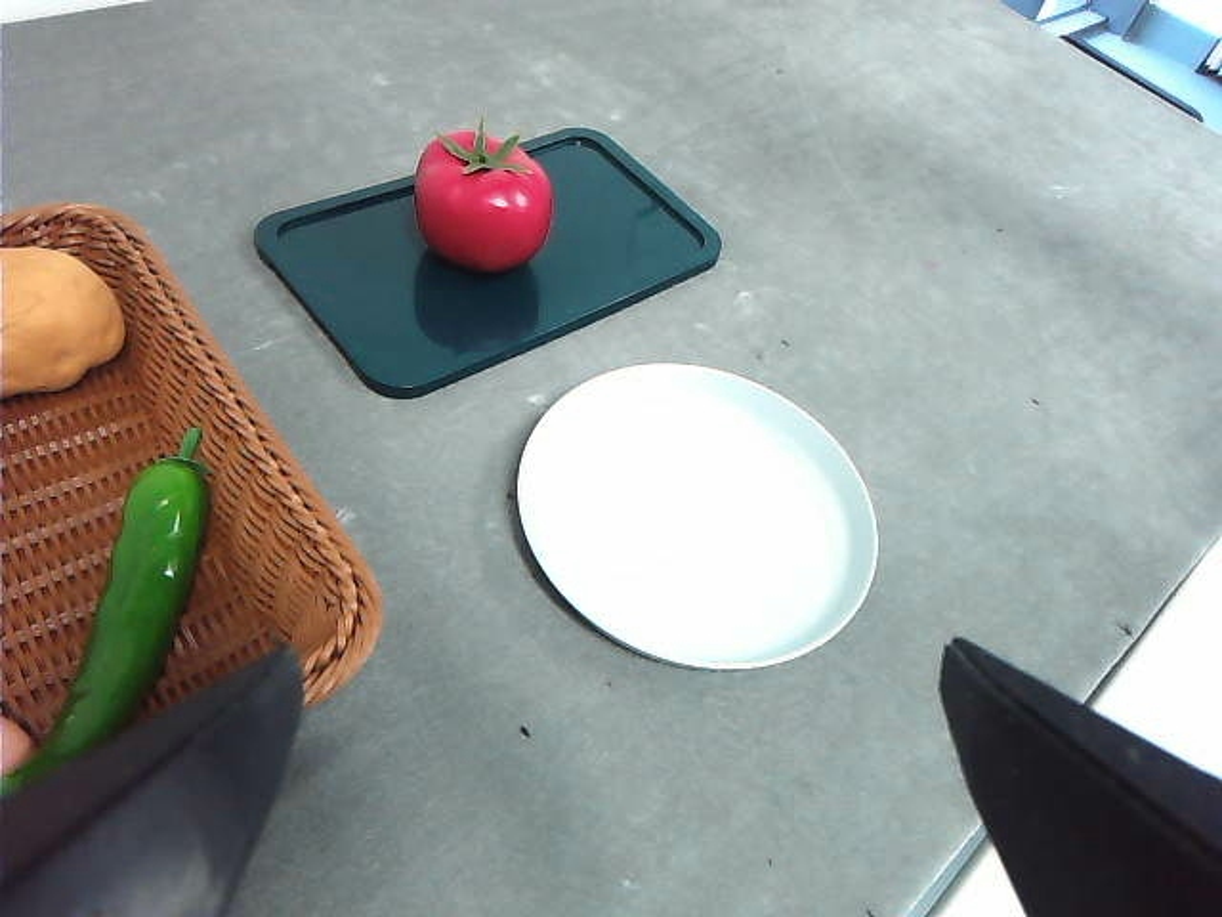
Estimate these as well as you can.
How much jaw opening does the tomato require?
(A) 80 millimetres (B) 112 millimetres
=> A
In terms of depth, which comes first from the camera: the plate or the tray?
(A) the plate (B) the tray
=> A
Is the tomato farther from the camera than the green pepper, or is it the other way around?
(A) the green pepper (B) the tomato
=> B
